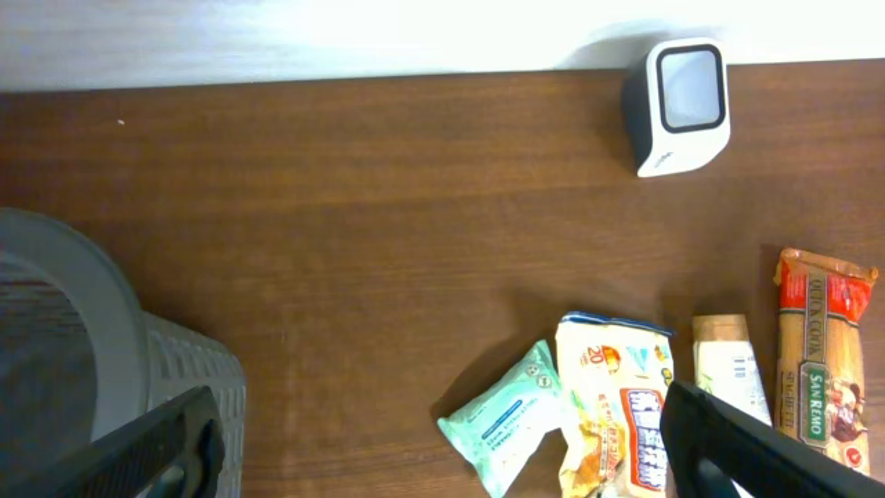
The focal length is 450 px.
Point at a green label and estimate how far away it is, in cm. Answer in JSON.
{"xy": [816, 372], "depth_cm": 44.4}
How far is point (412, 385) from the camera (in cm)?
44.3
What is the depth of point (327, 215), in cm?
47.6
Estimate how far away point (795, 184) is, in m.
0.533
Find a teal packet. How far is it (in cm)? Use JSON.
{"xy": [495, 429], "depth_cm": 41.3}
